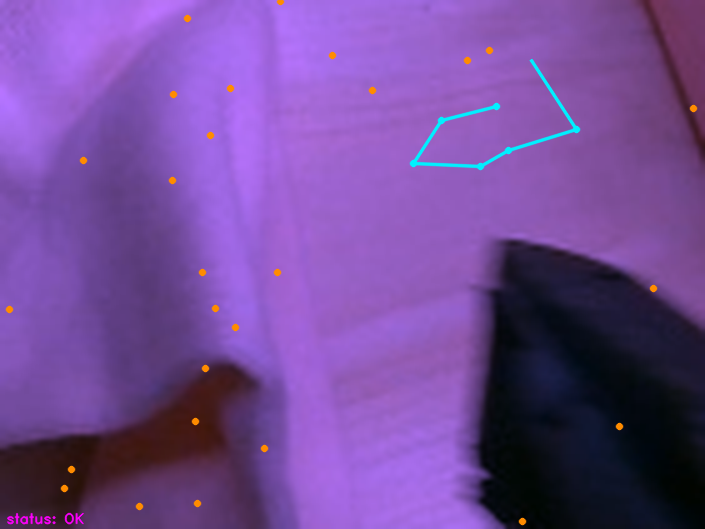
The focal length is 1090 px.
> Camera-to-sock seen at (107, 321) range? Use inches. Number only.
5.4
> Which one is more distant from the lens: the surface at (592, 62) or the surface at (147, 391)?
surface at (592, 62)
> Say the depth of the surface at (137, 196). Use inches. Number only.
5.5
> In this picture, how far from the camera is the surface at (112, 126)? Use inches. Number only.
5.8
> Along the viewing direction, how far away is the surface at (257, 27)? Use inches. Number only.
6.5
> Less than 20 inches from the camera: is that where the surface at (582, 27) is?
Yes.
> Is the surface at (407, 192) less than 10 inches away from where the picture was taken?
Yes.
